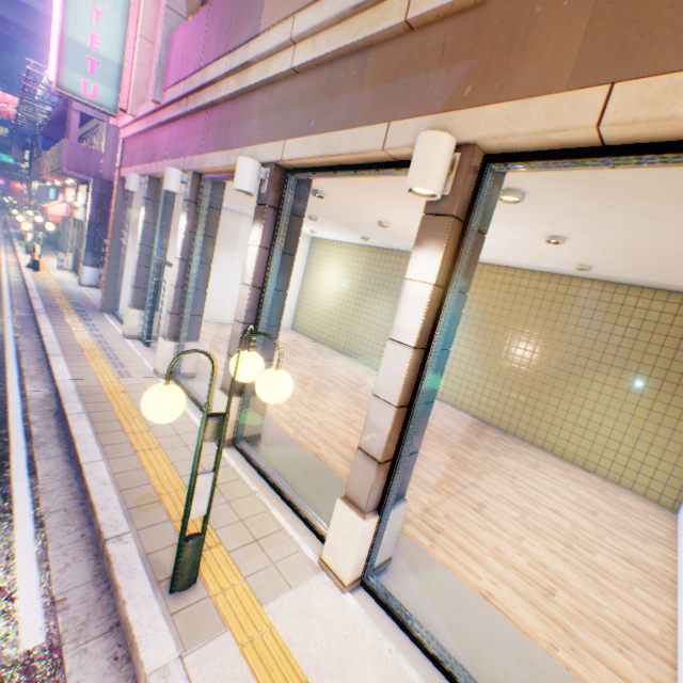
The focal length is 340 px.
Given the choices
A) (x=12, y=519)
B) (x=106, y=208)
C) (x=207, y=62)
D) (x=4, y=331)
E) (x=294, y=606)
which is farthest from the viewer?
(x=106, y=208)

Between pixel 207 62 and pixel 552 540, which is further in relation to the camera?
pixel 207 62

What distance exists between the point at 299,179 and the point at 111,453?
180 inches

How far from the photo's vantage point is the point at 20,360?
275 inches

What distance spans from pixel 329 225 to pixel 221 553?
9.03m

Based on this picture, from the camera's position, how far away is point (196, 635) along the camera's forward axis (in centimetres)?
271

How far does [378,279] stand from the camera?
504 inches

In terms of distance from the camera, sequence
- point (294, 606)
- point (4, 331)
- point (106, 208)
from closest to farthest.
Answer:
point (294, 606) → point (4, 331) → point (106, 208)

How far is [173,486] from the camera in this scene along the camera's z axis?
425cm

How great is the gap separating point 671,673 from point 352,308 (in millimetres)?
11569

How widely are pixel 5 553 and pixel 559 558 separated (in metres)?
6.44

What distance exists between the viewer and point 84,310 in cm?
1092

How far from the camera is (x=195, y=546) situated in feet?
9.73

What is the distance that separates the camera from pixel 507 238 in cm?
625

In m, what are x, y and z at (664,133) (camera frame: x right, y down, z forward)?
(1.89, -1.22, 2.00)

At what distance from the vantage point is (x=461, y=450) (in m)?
7.49

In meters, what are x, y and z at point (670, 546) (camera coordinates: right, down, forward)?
(5.55, 3.47, 5.76)

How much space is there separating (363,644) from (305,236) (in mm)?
14718

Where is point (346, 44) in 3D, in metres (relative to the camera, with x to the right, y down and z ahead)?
(0.05, -3.08, 3.54)

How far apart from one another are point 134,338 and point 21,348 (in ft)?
7.57

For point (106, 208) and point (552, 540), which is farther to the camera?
point (106, 208)

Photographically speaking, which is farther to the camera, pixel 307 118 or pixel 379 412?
pixel 307 118

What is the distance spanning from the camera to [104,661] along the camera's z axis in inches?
101
